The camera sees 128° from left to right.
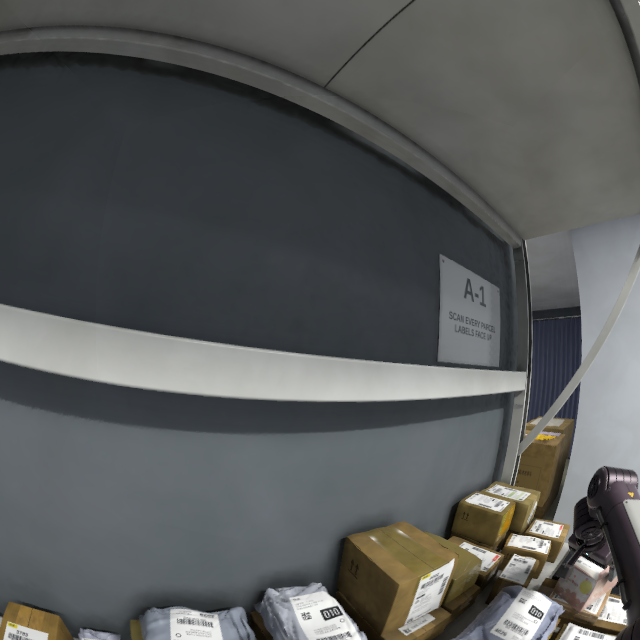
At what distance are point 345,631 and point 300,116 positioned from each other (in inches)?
35.90

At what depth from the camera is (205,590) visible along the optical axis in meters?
0.303

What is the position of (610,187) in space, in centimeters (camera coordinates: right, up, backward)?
(77.1, 35.2, -41.3)

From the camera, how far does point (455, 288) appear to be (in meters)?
0.667

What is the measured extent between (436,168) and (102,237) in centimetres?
66.5

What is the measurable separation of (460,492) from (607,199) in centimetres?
95.9

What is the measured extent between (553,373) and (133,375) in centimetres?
566.4

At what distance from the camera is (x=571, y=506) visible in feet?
3.837

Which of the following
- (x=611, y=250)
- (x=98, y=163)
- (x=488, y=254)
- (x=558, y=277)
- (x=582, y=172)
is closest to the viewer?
(x=98, y=163)

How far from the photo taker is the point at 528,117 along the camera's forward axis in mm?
352

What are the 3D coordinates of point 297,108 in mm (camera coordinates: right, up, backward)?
(-46, 429, -469)

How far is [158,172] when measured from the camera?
1.102 ft

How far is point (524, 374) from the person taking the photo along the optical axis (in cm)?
74.3

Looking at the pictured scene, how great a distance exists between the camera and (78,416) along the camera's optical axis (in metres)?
0.262

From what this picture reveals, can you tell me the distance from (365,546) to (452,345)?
48.7cm

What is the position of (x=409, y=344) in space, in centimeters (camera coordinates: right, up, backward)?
(18.3, -5.0, -56.5)

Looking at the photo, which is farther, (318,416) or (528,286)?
(528,286)

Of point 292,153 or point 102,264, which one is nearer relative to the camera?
point 102,264

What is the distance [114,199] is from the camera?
0.992 ft

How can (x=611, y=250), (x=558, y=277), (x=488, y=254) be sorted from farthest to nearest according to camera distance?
(x=558, y=277) → (x=611, y=250) → (x=488, y=254)

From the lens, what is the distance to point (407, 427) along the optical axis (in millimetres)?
550

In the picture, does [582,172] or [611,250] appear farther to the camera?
[611,250]

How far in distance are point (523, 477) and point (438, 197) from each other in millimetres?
2101
